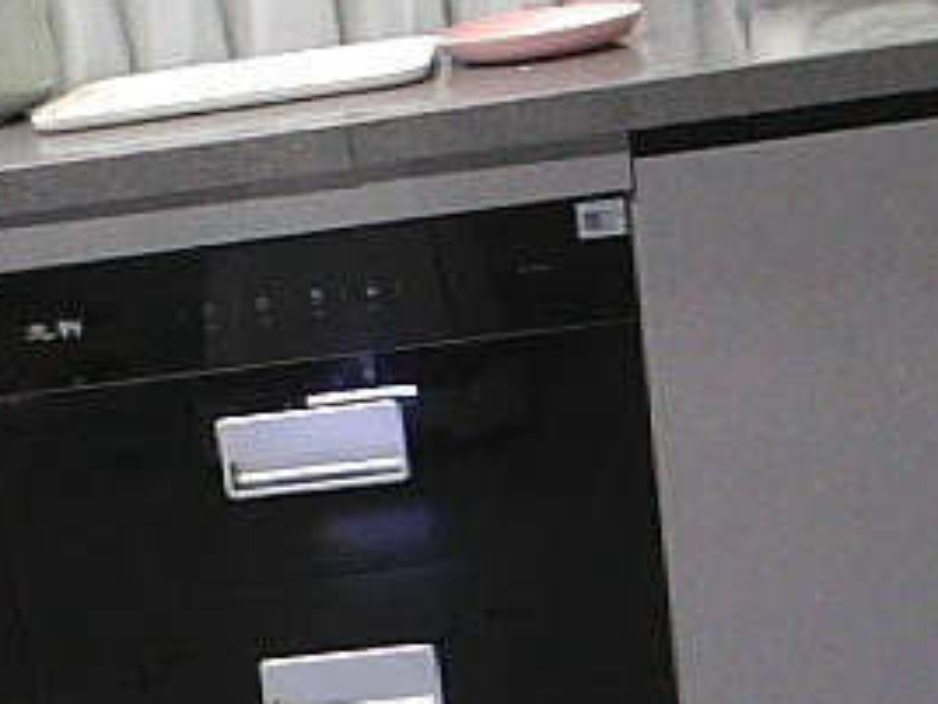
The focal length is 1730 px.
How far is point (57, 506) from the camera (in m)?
1.553
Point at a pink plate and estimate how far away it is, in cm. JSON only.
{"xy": [544, 33], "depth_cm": 154.9}
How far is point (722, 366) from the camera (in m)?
1.469
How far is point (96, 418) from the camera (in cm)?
152.2
